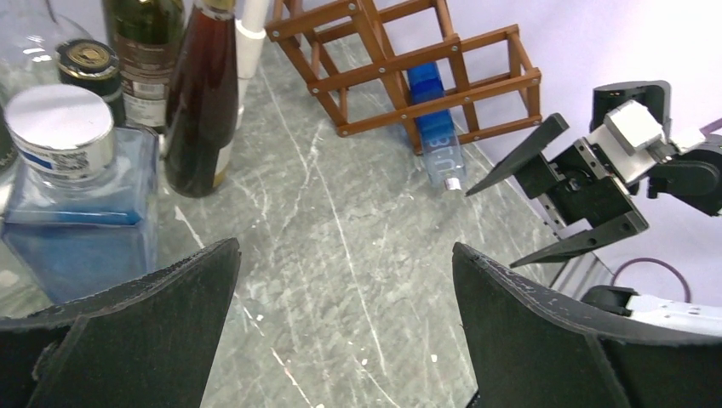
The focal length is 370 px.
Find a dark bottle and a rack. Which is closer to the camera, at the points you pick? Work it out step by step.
Dark bottle: at (88, 70), depth: about 19.2 cm
Rack: at (519, 81), depth: about 56.5 cm
Comparison: 19.2 < 56.5
Closer to the camera: dark bottle
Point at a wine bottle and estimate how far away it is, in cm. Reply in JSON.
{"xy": [144, 21], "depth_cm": 35.4}
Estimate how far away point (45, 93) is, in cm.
14.6
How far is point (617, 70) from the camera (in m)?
0.63
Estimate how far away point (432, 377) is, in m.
0.49
